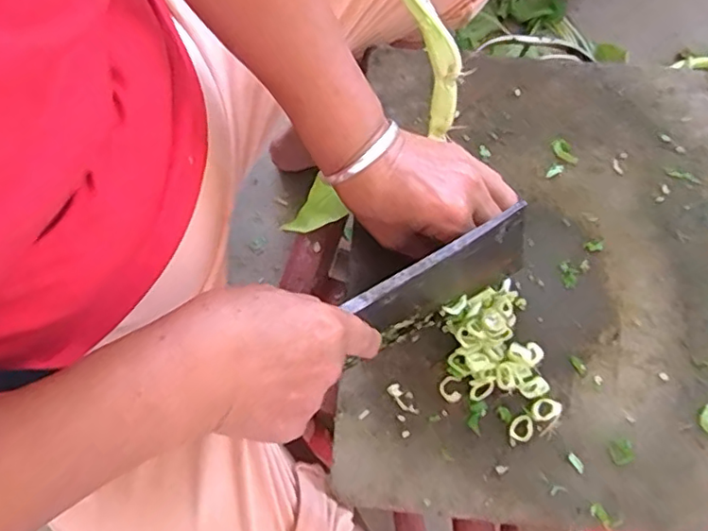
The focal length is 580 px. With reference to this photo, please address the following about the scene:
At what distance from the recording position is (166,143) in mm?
335

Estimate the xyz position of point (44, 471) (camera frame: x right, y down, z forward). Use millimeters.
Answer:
(-129, 86, 240)

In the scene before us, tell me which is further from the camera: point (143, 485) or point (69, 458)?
point (143, 485)

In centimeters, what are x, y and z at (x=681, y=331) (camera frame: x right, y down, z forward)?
(24.1, 4.7, 46.1)

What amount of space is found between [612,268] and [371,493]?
9.66 inches

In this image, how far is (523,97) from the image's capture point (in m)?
0.479

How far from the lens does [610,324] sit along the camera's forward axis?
0.459 metres

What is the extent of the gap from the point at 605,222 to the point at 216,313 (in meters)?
0.324

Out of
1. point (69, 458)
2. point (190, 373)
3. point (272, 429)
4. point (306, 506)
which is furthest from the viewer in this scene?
point (306, 506)

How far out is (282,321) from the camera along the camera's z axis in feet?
1.001

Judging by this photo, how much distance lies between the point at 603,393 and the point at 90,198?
376 mm

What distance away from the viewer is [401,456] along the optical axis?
0.435m

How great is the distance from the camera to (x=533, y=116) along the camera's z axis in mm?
477

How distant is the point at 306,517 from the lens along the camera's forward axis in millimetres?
401

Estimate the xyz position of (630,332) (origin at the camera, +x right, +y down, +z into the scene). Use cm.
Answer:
(20.4, 4.8, 45.9)

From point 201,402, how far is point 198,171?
6.44 inches

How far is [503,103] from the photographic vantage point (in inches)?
18.89

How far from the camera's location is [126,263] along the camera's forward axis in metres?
0.327

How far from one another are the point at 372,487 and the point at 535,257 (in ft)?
0.686

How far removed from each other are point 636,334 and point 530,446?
0.379 ft

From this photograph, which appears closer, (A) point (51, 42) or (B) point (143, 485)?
(A) point (51, 42)

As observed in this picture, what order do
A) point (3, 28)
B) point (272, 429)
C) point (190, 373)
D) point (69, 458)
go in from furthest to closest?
point (272, 429) > point (190, 373) > point (69, 458) > point (3, 28)

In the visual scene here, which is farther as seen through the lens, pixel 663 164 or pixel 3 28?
pixel 663 164
